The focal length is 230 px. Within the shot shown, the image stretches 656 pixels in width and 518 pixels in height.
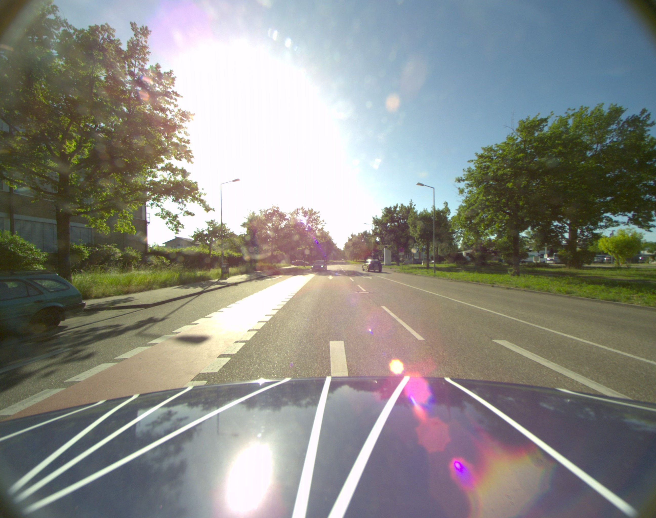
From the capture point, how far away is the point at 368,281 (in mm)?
16666

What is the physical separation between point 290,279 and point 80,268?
50.4 ft

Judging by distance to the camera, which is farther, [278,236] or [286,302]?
[278,236]

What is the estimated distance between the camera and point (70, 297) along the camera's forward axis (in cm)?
608

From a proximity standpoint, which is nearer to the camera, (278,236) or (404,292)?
(404,292)

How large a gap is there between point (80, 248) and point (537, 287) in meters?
27.0

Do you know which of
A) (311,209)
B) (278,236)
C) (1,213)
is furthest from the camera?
(278,236)

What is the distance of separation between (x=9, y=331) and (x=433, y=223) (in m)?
28.4

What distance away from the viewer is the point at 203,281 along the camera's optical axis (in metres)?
17.2

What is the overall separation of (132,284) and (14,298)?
280 inches

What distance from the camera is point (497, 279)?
50.1 feet

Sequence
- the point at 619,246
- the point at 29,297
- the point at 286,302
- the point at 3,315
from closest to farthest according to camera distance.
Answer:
the point at 3,315
the point at 29,297
the point at 286,302
the point at 619,246

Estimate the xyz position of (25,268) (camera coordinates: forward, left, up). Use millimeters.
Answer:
(10507, 13839, -338)

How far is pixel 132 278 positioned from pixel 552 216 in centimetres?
2193

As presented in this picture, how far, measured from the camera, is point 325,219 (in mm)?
40512

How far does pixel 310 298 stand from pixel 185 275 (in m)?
11.1

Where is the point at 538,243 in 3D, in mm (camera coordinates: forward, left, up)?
(12217, -11122, 971)

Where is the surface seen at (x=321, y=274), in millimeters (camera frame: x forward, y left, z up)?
(25390, 879, -1388)

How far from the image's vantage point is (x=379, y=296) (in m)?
9.99

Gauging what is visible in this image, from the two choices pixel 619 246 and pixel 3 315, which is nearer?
pixel 3 315

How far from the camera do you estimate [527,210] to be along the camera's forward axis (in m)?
11.4

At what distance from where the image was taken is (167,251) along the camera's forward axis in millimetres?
24895

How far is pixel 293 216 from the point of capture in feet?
133
